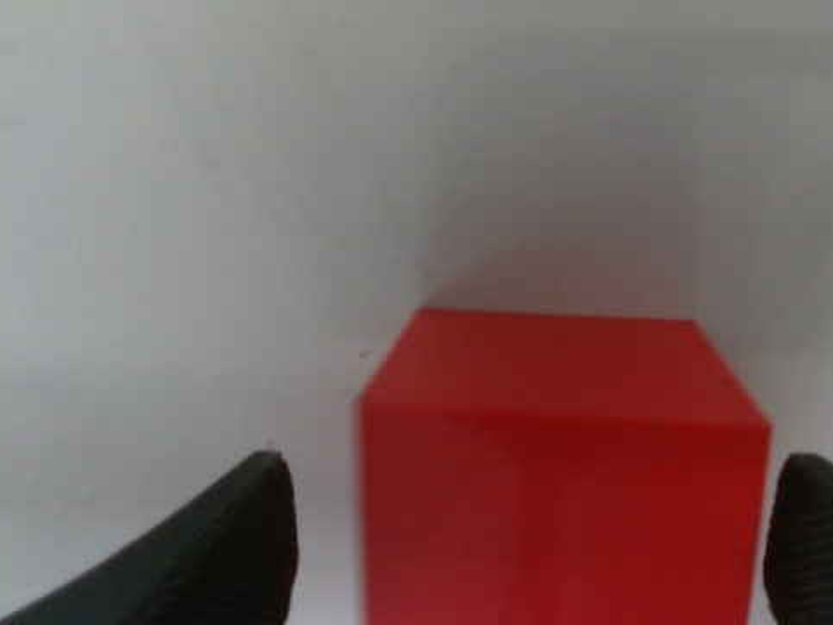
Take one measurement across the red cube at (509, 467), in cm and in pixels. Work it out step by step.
Real size ≈ 5.5 cm
Opposite edges: (360, 467), (766, 467)
Size in pixels = 766 − 360 = 406 px
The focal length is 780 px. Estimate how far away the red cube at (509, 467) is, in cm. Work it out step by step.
Depth = focal length × real size ÷ size in pixels = 780 × 5.5 ÷ 406 = 10.6 cm
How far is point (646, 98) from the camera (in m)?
0.129
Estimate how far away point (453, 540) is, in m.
0.108
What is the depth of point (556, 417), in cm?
10.2
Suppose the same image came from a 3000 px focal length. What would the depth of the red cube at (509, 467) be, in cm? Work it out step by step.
Depth = focal length × real size ÷ size in pixels = 3000 × 5.5 ÷ 406 = 40.6 cm
